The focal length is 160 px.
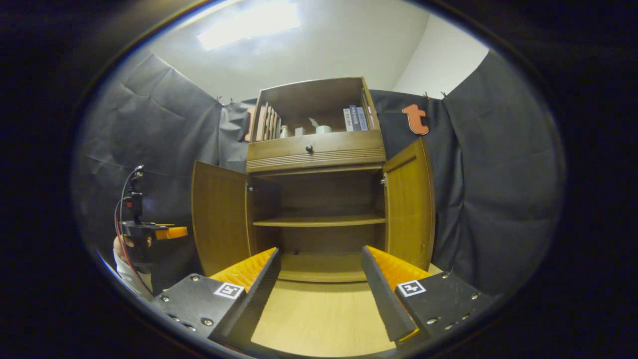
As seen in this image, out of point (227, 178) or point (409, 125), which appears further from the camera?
point (409, 125)

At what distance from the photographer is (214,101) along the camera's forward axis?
32.00 inches

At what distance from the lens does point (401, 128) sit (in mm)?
938

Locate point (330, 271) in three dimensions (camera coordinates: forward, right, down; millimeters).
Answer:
(631, 49, 462)

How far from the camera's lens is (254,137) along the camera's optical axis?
653 millimetres

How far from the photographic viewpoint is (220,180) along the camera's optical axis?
0.44 m

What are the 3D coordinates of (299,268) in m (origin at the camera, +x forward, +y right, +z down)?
(0.674, -0.096, 0.471)

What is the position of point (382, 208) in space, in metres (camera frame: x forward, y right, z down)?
(0.641, 0.269, 0.120)

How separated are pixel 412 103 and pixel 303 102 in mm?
842

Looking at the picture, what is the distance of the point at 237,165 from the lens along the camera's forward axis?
909 millimetres

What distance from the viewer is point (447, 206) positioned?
804 mm

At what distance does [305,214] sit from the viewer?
0.91m

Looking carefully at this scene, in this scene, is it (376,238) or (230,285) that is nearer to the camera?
(230,285)

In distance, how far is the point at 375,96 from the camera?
3.285 ft

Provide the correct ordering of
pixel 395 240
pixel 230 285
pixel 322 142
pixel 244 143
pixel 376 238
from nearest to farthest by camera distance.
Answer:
pixel 230 285, pixel 395 240, pixel 322 142, pixel 376 238, pixel 244 143

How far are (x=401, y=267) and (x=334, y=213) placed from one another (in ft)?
2.65

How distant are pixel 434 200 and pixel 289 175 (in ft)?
1.64

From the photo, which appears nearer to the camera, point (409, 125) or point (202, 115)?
point (202, 115)

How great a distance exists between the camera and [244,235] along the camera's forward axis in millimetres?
538

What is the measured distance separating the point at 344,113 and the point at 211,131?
2.733 feet

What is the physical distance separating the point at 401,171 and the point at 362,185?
473mm

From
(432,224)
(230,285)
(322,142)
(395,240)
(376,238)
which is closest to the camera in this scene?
(230,285)

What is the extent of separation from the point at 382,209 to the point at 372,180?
0.26m
